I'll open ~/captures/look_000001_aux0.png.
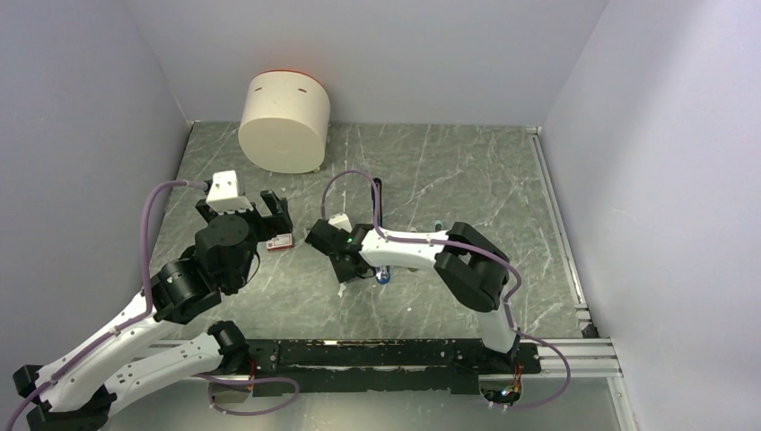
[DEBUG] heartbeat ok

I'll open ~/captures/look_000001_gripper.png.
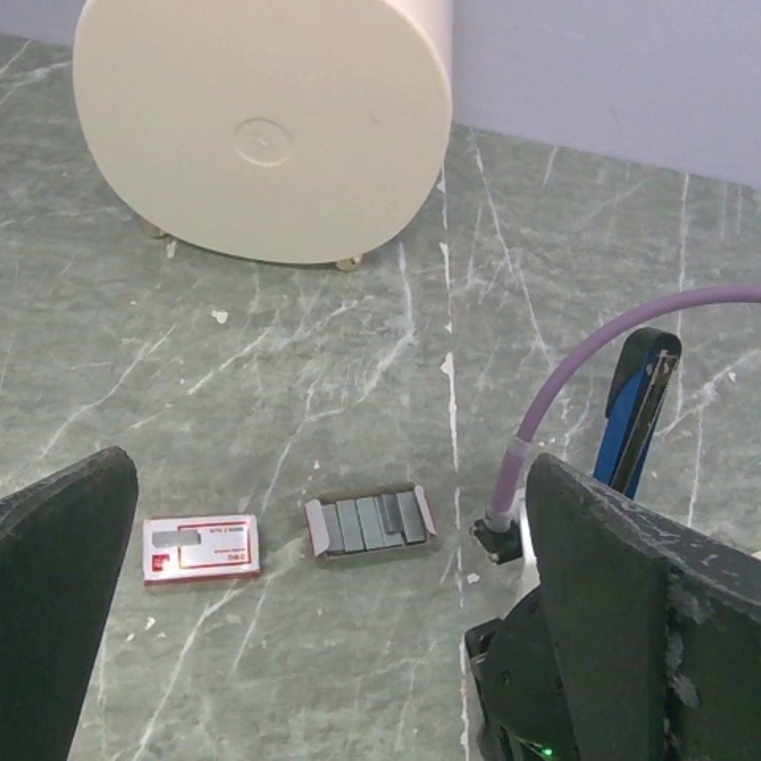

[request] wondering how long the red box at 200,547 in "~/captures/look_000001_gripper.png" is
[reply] 6.7cm
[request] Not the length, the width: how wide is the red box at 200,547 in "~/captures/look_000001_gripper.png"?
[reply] 3.6cm
